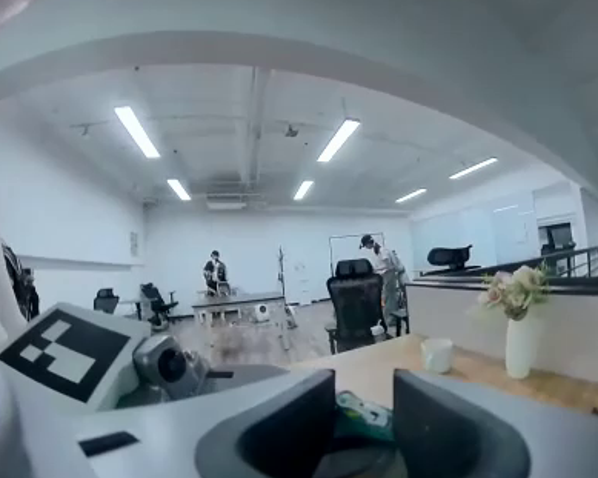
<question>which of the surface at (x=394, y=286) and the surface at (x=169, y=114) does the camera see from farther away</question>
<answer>the surface at (x=169, y=114)</answer>
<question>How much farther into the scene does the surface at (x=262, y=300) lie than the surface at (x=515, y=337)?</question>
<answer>2.66 m</answer>
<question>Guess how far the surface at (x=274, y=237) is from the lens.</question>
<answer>5.98 m</answer>
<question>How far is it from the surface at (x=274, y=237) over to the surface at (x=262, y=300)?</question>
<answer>3.03 m</answer>
